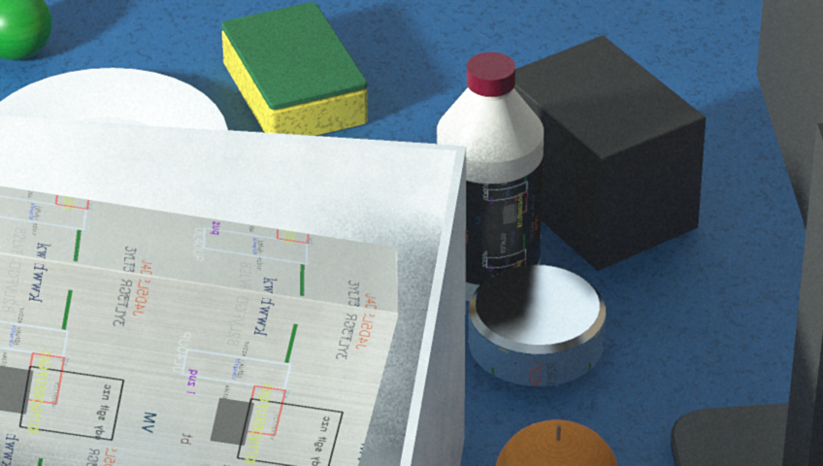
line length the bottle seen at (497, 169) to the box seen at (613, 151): 0.09m
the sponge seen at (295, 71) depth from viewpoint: 1.93m
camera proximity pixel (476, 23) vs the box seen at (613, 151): the box seen at (613, 151)
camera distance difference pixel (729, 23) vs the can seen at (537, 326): 0.32m
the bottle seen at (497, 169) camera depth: 1.72m
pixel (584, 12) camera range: 2.05m
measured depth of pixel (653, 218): 1.82m
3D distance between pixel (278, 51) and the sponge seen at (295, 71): 0.03m
